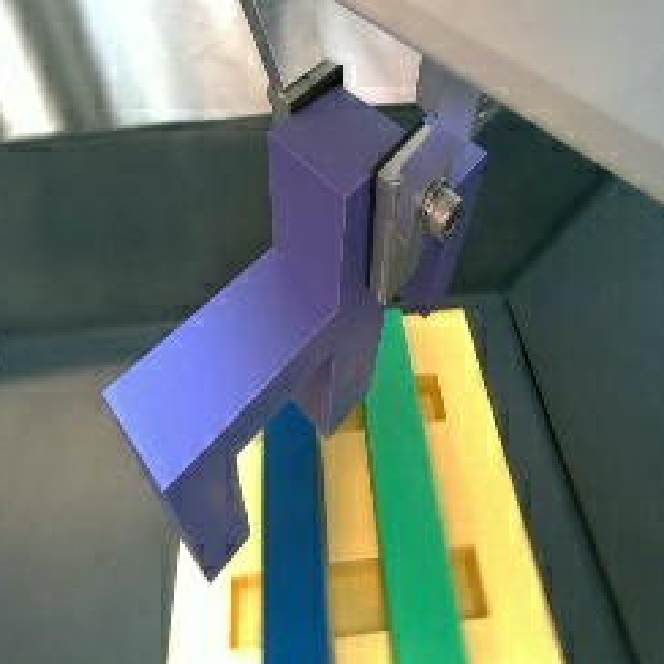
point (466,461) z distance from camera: 0.305m
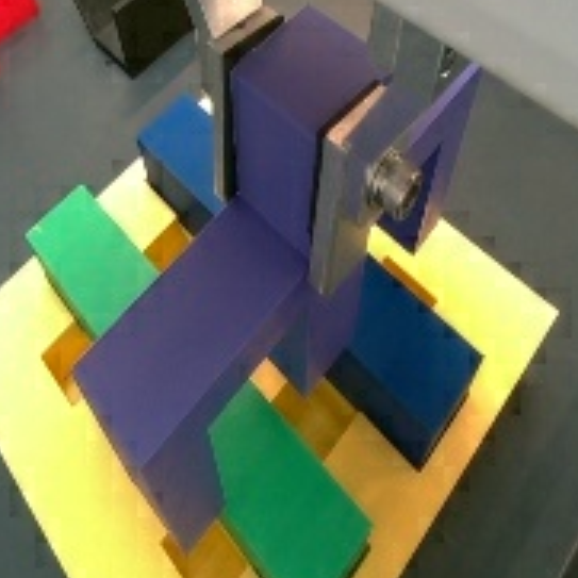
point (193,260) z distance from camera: 0.142m
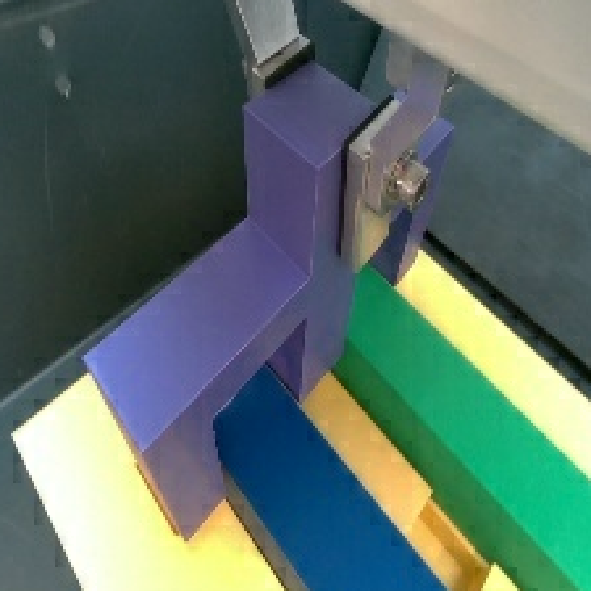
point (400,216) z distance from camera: 0.192m
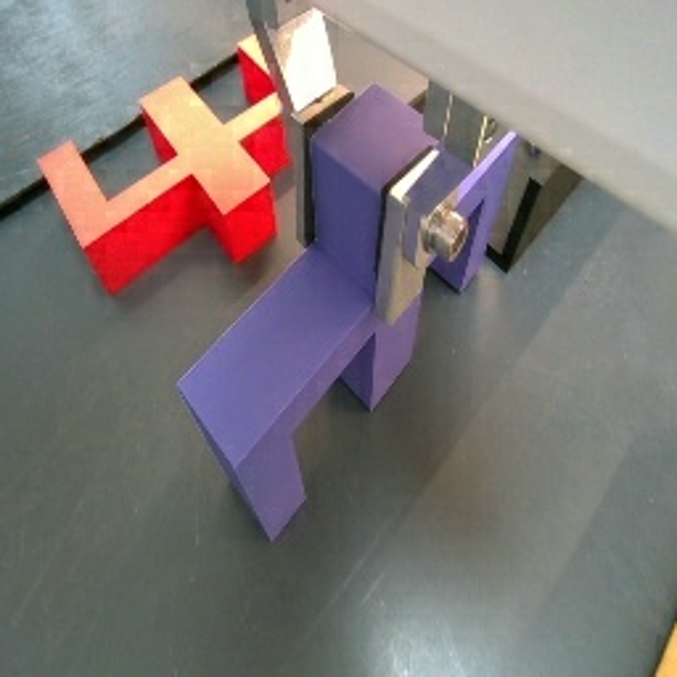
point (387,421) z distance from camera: 0.196m
